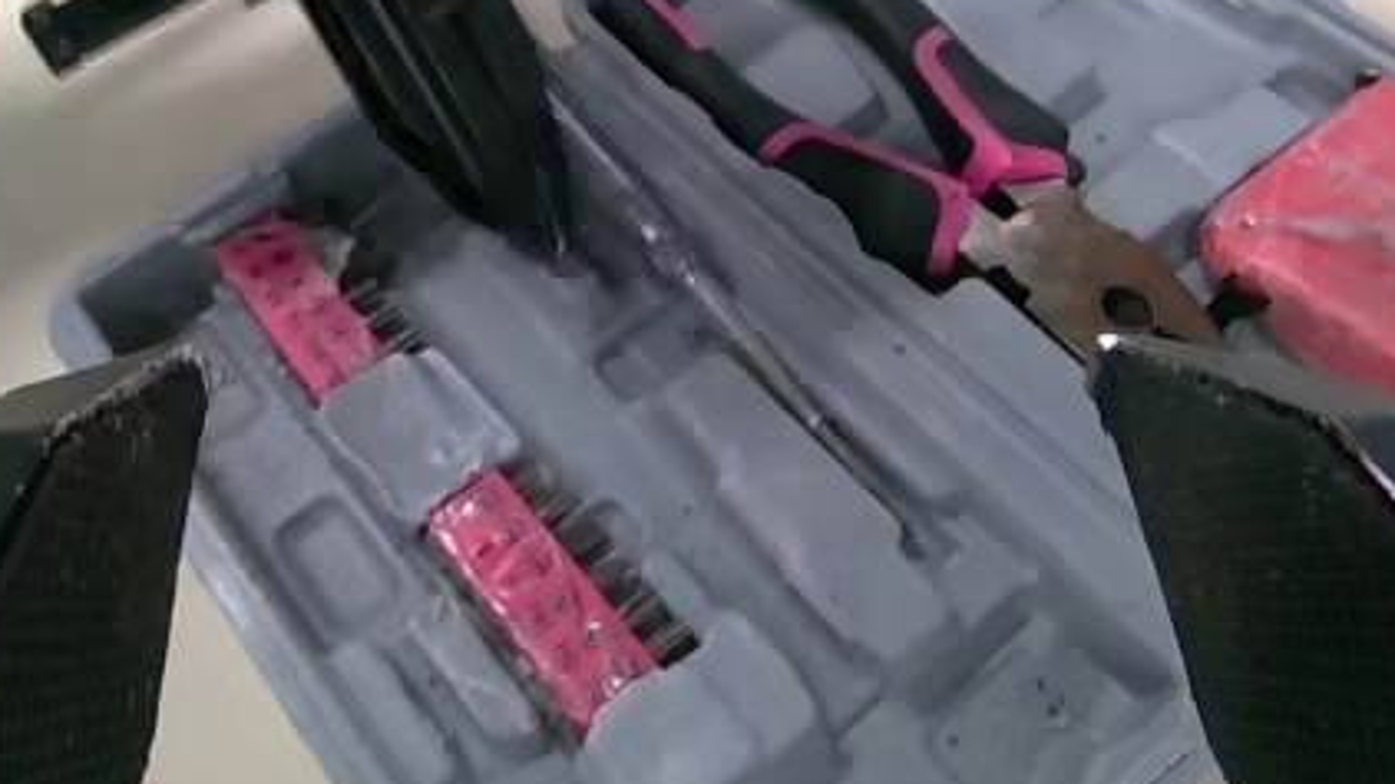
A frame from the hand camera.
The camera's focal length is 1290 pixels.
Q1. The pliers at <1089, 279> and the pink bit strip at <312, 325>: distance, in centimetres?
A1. Approximately 14.9 cm

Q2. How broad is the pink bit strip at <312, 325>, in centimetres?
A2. Approximately 1.7 cm

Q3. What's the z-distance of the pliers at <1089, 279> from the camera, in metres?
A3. Approximately 0.239 m

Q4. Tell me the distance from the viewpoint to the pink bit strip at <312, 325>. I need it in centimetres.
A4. Approximately 25.2 cm

